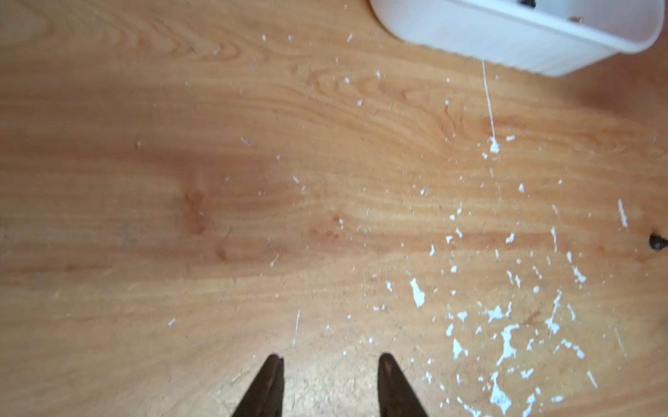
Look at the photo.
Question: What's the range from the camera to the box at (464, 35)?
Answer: 20.5 cm

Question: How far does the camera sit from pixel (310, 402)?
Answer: 18.0 cm

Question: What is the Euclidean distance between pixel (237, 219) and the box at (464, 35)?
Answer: 20.1 cm

